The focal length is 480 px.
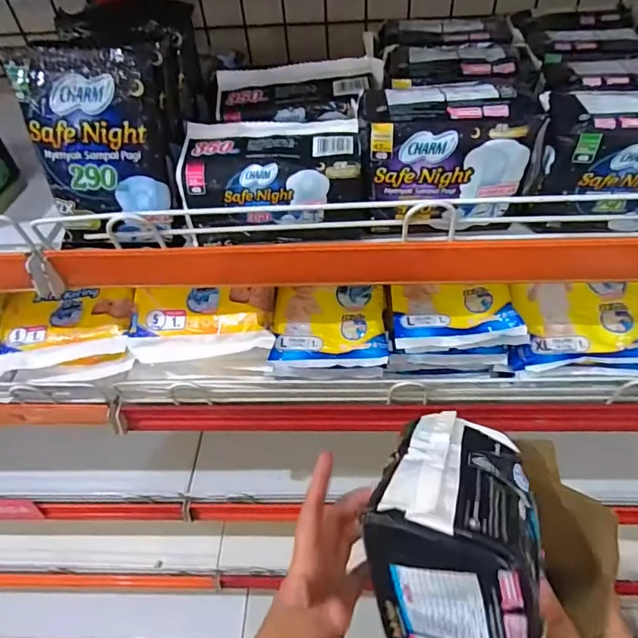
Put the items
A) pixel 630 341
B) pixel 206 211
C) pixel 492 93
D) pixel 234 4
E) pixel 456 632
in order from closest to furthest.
pixel 456 632 → pixel 492 93 → pixel 206 211 → pixel 630 341 → pixel 234 4

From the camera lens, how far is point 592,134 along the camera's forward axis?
1.052 feet

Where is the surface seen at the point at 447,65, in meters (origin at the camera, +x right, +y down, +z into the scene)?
(0.106, -0.210, 0.386)

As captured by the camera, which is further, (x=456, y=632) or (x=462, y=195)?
(x=462, y=195)

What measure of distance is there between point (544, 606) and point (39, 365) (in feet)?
1.64

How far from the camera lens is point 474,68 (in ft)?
1.25

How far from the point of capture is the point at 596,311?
1.586ft

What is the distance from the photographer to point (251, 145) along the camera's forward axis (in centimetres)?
37.2

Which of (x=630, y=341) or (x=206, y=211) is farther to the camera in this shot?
(x=630, y=341)

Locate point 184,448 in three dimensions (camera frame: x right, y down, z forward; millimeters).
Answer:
(-229, 221, 834)

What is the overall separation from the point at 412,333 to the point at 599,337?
191mm

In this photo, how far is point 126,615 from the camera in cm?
124.2

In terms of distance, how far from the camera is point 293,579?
34.5cm

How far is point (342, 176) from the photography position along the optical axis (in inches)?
14.10

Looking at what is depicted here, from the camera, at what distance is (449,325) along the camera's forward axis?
0.47 m

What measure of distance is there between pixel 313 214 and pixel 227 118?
0.12 metres

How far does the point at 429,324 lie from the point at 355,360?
0.08 metres

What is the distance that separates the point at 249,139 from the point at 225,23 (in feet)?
0.98

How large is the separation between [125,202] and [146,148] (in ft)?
0.15

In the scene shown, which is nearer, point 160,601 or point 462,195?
point 462,195

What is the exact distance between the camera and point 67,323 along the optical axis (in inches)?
20.81

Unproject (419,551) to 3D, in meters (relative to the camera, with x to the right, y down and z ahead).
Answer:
(0.055, 0.126, 0.263)

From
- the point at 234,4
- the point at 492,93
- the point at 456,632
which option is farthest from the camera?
the point at 234,4
